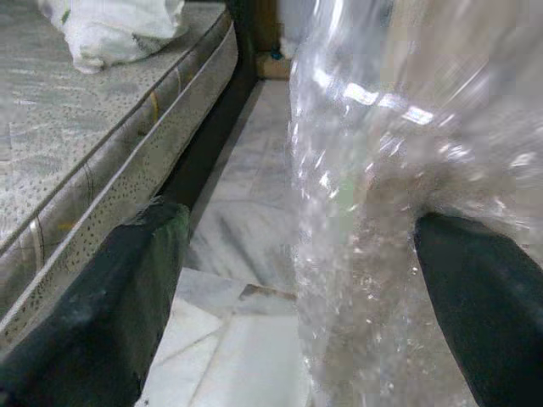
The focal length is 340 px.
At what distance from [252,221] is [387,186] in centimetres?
96.1

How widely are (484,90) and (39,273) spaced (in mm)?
667

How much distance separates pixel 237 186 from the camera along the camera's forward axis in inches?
45.16

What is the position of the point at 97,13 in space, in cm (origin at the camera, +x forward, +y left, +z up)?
(87.1, 43.7, 47.7)

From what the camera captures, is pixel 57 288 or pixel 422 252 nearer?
pixel 422 252

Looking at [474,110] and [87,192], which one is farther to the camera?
[87,192]

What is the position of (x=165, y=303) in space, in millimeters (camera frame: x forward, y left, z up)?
(80, 24, -23)

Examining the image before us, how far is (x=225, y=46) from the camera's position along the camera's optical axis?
117.0 cm

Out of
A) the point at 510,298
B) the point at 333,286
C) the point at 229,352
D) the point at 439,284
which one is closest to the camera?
the point at 510,298

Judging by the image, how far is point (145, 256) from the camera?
68mm

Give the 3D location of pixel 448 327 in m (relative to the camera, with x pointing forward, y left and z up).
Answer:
(0.083, -0.042, -0.030)

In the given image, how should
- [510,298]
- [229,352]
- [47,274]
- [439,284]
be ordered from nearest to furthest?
1. [510,298]
2. [439,284]
3. [47,274]
4. [229,352]

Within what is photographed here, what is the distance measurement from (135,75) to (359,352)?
0.92m

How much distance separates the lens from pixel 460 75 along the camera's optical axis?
0.07 meters

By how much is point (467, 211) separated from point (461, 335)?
0.03m

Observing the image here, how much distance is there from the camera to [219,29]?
1.13 m

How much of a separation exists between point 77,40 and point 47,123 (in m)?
0.25

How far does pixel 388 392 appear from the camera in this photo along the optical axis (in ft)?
0.50

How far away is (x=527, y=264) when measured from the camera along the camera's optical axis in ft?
0.22

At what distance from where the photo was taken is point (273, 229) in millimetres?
1024

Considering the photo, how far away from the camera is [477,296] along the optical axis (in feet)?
0.23

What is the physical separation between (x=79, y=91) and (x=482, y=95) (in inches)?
37.65

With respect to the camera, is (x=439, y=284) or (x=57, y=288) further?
(x=57, y=288)
